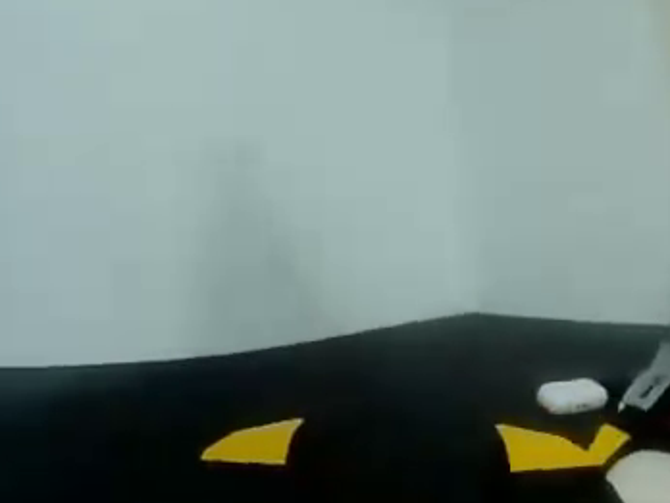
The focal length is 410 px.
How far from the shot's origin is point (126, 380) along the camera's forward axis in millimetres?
384

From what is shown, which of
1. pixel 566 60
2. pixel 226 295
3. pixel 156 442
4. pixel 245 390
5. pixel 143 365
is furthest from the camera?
pixel 566 60

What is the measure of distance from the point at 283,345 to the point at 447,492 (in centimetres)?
42.0

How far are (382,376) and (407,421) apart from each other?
0.131 m

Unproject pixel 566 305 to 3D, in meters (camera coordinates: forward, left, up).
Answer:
(0.692, -0.445, -0.109)

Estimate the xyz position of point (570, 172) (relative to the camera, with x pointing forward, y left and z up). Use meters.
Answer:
(0.672, -0.445, 0.151)

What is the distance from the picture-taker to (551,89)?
2.245 ft

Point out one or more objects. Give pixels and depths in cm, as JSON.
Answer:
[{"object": "white charging case", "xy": [657, 484], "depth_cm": 12.8}, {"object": "small white earphone", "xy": [568, 392], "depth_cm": 28.2}]

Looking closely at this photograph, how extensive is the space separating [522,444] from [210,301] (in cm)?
49.9

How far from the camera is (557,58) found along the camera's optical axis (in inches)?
26.16

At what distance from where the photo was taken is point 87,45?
16.17 inches

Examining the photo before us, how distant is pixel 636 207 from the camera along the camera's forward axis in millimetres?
577

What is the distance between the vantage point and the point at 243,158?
0.558 meters

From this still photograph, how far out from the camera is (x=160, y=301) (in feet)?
1.629

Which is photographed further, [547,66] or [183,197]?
[547,66]

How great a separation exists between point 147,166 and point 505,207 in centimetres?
67.0

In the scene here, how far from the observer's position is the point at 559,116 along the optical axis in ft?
2.227

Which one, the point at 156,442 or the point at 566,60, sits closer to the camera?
the point at 156,442
